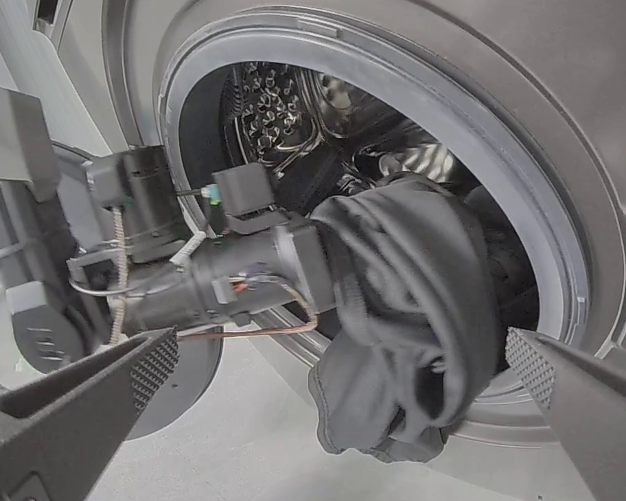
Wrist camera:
1. The spot at (x=324, y=297) vs the spot at (x=489, y=147): is the first one farther from the camera?
a: Yes
b: No
a
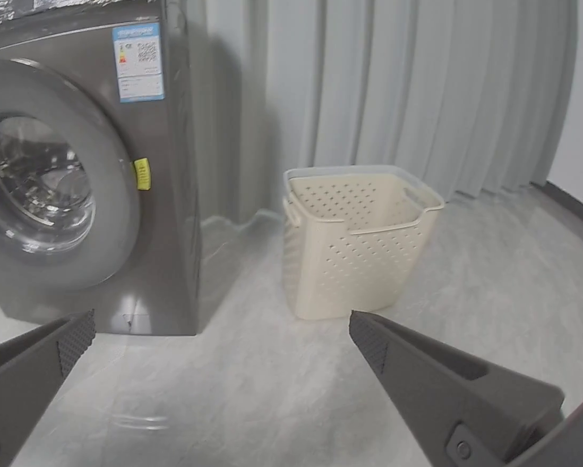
2. The small yellow tag at (x=143, y=172) vs the spot at (x=338, y=401): is the first one farther from the camera?
a: Yes
b: No
b
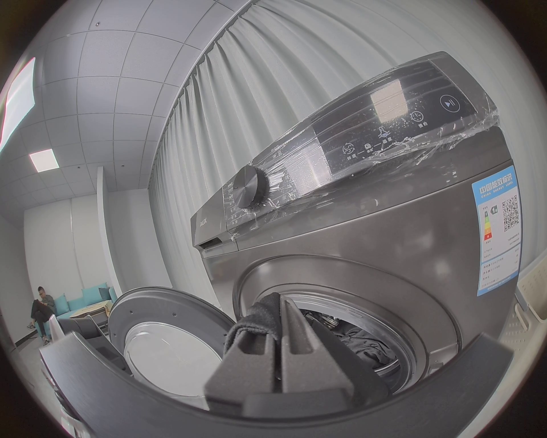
3. The spot at (x=163, y=232) vs the spot at (x=319, y=164): is the first one farther from the camera?
a: Yes
b: No
a
